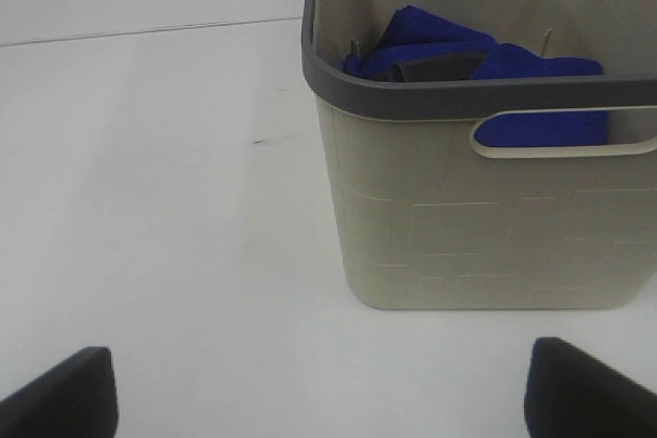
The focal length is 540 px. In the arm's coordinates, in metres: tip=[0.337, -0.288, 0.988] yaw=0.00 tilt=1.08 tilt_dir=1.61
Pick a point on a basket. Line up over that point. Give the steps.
Basket: at (479, 216)
Where the gripper would land: below the image
Offset right in the image: about 0.088 m
Offset up in the image: about 0.155 m
Image right, in the arm's axes = (cos(yaw), sin(yaw)) = (cos(0.00), sin(0.00)) = (1.000, 0.000)
Image up, in the arm's axes = (-sin(yaw), cos(yaw)) = (0.000, 1.000)
Move = offset right * image right + offset up * image up = 0.088 * (1.000, 0.000) + 0.155 * (0.000, 1.000) = (0.088, 0.155) m
Goal = tip + move = (0.337, -0.288) + (0.088, 0.155) = (0.425, -0.133) m
Distance to move = sqrt(0.088^2 + 0.155^2) = 0.178 m
Lined up before the move (within 0.02 m)? 0.178 >= 0.02, so no
